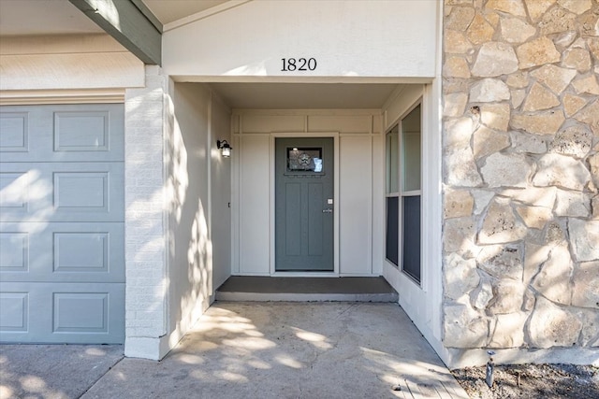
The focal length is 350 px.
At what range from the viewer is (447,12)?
2629 mm

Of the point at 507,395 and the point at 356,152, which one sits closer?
the point at 507,395

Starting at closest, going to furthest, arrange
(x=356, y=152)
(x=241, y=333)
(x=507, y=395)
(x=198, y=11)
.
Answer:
1. (x=507, y=395)
2. (x=198, y=11)
3. (x=241, y=333)
4. (x=356, y=152)

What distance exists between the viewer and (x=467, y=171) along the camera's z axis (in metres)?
2.63

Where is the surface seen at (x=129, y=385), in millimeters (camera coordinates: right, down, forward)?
(-1138, 1248, 2350)

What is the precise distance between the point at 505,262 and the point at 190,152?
2794 millimetres

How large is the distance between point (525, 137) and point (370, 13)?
4.92 ft

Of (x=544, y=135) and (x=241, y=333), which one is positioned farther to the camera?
(x=241, y=333)

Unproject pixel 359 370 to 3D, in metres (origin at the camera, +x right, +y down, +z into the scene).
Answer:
(0.44, 1.25, 2.57)

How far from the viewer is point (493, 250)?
262 centimetres

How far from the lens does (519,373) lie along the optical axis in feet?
8.26

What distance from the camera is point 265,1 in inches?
107

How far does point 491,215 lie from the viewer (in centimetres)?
262

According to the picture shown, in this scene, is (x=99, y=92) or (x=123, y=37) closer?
(x=123, y=37)

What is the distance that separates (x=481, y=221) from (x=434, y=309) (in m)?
0.77

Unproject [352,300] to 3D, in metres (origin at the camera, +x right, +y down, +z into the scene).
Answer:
(0.60, 1.16, 4.01)

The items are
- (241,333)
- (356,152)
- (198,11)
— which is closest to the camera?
(198,11)

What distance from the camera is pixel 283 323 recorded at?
340cm

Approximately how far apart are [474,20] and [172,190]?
8.76 feet

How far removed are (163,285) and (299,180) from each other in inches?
102

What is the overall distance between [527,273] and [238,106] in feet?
12.1

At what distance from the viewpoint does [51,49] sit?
2736mm

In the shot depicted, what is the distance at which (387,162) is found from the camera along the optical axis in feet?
15.2
